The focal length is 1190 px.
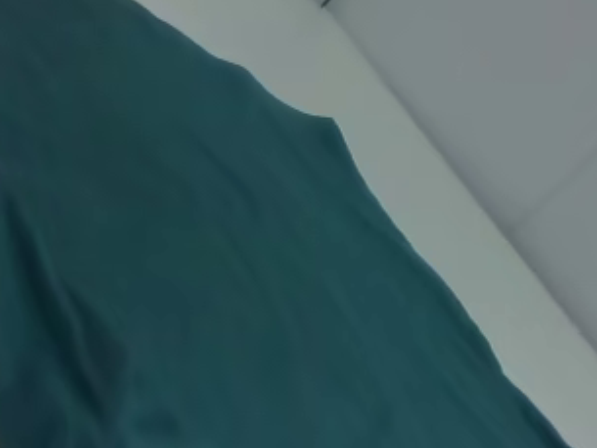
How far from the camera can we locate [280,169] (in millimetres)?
743

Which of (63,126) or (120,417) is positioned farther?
(63,126)

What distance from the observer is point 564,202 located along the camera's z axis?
116.0cm

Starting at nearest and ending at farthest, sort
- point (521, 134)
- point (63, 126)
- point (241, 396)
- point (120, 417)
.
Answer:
point (120, 417), point (241, 396), point (63, 126), point (521, 134)

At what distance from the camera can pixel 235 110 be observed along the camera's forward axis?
2.516 ft

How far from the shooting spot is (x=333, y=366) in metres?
0.551

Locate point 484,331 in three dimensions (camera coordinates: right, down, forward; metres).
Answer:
(0.127, 0.074, 0.832)

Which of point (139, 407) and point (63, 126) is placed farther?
point (63, 126)

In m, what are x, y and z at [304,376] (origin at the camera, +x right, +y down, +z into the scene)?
(0.003, 0.066, 0.518)

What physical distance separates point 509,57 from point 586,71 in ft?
0.287

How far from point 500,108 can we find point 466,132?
4.0 centimetres

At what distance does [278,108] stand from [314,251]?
207mm

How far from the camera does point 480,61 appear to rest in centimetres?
126.8

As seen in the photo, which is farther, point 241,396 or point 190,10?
point 190,10

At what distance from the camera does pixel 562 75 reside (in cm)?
120.4

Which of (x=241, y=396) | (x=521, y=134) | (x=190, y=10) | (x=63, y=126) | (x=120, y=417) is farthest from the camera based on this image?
(x=521, y=134)

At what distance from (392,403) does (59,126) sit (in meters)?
0.204

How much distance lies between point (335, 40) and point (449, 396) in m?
0.714

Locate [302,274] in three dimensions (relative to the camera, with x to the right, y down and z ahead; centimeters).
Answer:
(0.2, 2.6, 62.2)

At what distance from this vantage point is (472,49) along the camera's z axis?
1280mm

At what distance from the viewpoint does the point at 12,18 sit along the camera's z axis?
58.9cm

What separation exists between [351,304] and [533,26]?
676 millimetres

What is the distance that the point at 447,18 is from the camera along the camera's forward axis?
1.310 m
